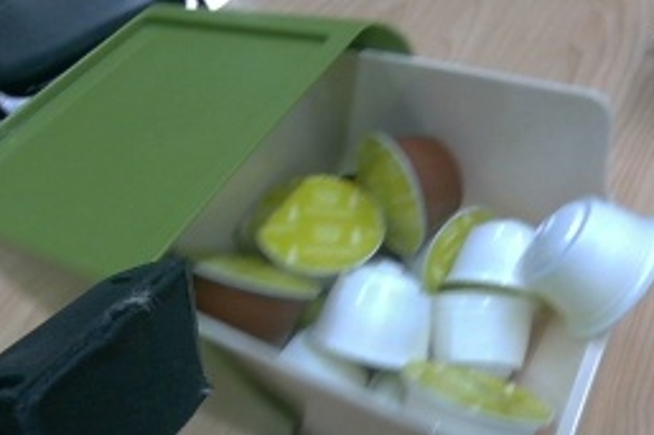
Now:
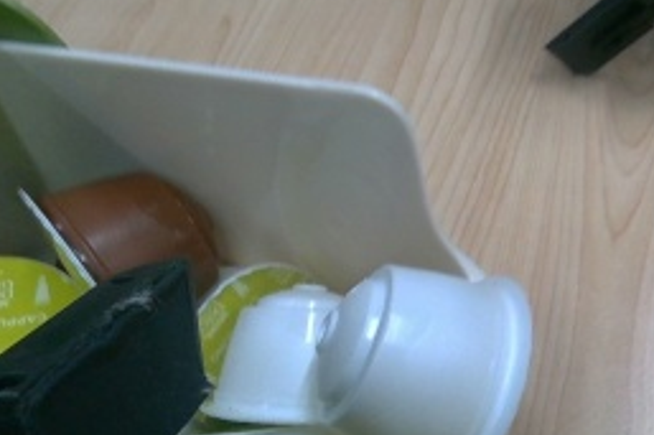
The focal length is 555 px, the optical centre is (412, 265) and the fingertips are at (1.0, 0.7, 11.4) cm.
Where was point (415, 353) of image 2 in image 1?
[597, 246]
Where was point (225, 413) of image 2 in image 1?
[462, 279]
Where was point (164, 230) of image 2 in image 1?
[441, 167]
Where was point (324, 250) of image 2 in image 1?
[522, 197]
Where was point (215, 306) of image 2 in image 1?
[451, 226]
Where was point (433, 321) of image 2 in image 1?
[612, 230]
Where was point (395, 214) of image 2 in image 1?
[583, 177]
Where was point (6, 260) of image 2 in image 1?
[336, 179]
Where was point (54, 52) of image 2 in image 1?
[407, 60]
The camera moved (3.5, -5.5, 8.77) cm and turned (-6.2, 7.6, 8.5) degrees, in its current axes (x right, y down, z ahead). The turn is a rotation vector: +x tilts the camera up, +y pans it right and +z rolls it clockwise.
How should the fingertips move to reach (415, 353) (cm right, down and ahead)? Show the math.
Match in image 1: (597, 246)
Lens distortion: small
Without the rotation = (597, 246) rotated by (6.2, -7.6, -8.5) degrees = (511, 166)
Shift in y = 166 − 353 = -187 px
Pixels from centre = 166 − 265 = -99 px
Depth = (focal length × move down − pixels from centre × move ahead) ÷ shift = (555 × (-5.5) − (-99) × 8.77) ÷ (-187) = (-3052.5 − (-868.23)) ÷ (-187) = -2184.27 ÷ (-187) = 11.7 cm
Right of the camera = (x − centre x) × depth ÷ focal length = (415 − 412) × 11.7 ÷ 555 = 0.1 cm
Down from the camera = (y − centre y) × depth ÷ focal length = (353 − 265) × 11.7 ÷ 555 = 1.9 cm
From the fingertips = (right, down, depth) − fingertips = (0.1, 1.9, 11.7) − (1.0, 0.7, 11.4) = (-0.9, 1.2, 0.3) cm
Would the fingertips close on that exact spot? maybe
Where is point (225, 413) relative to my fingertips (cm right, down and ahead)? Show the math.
Match in image 1: (462, 279)
Lens distortion: small
Without the rotation = (462, 279) rotated by (6.2, -7.6, -8.5) degrees = (386, 217)
Shift in y = 217 − 413 = -196 px
Pixels from centre = 217 − 265 = -48 px
Depth = (focal length × move down − pixels from centre × move ahead) ÷ shift = (555 × (-5.5) − (-48) × 8.77) ÷ (-196) = (-3052.5 − (-420.96)) ÷ (-196) = -2631.54 ÷ (-196) = 13.4 cm
Right of the camera = (x − centre x) × depth ÷ focal length = (225 − 412) × 13.4 ÷ 555 = -4.5 cm
Down from the camera = (y − centre y) × depth ÷ focal length = (413 − 265) × 13.4 ÷ 555 = 3.6 cm
From the fingertips = (right, down, depth) − fingertips = (-4.5, 3.6, 13.4) − (1.0, 0.7, 11.4) = (-5.5, 2.9, 2.0) cm
Would the fingertips close on that exact spot? no
